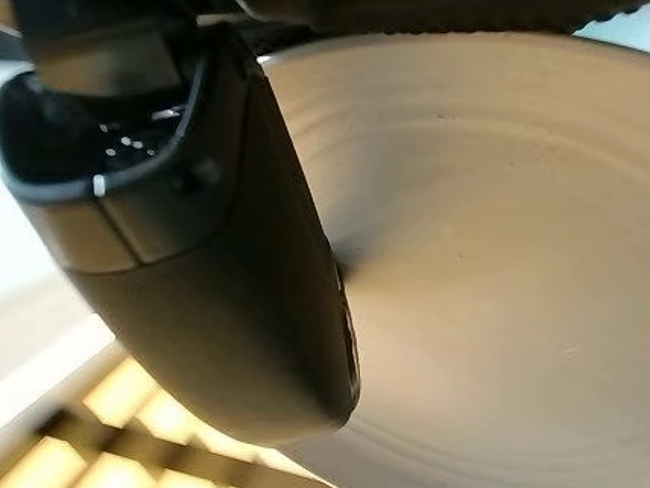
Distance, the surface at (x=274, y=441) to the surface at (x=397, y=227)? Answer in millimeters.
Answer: 55 mm
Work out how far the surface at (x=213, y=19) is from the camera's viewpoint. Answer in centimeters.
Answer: 5.8 cm
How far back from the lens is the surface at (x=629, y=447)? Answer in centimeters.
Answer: 13.1 cm
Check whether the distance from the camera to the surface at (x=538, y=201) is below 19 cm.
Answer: yes
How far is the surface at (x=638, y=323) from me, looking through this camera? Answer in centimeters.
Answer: 11.1 cm
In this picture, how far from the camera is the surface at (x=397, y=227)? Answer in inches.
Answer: 4.3 in
